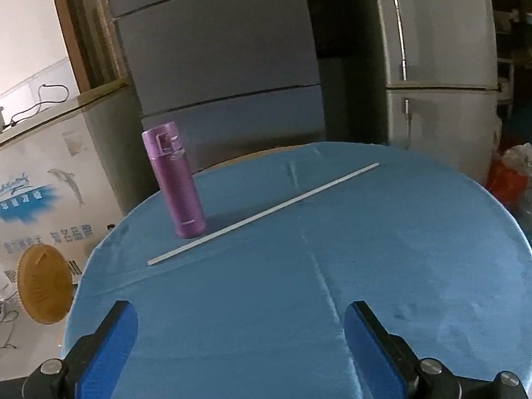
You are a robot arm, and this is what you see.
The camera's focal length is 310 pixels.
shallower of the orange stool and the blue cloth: the blue cloth
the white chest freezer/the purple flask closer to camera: the purple flask
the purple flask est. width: 62 mm
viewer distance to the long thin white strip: 589 mm
